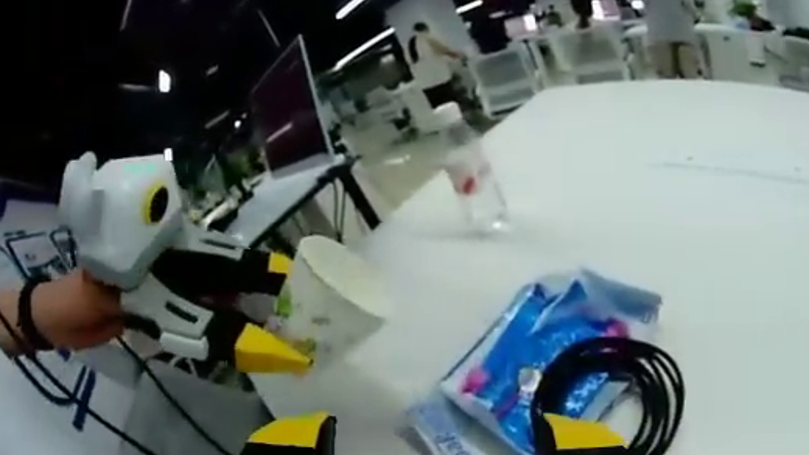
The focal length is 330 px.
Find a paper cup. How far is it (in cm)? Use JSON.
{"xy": [335, 301], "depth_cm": 18.0}
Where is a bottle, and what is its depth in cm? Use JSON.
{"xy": [465, 162], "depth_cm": 38.7}
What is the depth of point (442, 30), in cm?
375.2
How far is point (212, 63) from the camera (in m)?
3.09
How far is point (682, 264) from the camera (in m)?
0.26
